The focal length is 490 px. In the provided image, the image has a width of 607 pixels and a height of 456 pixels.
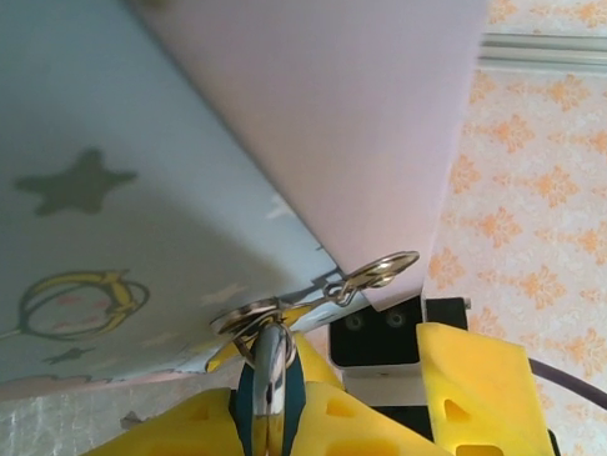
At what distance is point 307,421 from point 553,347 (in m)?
0.67

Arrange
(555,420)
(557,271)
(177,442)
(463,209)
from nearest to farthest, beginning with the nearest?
(177,442) < (555,420) < (557,271) < (463,209)

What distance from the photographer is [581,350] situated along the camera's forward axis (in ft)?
2.11

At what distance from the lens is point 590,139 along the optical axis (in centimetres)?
71.2

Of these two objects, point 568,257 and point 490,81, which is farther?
point 490,81

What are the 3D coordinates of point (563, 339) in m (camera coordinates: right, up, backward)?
(0.330, -0.142, -0.651)

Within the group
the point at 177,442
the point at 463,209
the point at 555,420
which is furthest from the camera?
the point at 463,209

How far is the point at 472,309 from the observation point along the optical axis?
2.233 ft

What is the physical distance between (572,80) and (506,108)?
96 mm

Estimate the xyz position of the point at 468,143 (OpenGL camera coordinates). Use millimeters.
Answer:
(241, 124, -745)

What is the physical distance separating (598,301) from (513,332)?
0.11m

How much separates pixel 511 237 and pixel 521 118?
0.592 ft

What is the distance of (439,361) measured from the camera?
0.373ft

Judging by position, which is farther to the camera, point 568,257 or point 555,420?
point 568,257

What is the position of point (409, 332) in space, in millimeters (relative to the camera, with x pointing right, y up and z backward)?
(44, -44, -209)

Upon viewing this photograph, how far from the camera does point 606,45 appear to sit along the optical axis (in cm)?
71.4

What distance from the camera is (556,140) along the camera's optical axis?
28.40 inches

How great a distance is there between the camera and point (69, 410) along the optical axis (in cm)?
20.4

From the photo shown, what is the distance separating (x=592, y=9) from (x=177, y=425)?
0.79 m

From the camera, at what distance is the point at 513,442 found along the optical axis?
0.11 meters

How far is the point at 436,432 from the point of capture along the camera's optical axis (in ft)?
0.37

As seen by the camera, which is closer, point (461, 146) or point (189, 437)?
point (189, 437)

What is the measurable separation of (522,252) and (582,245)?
73 mm
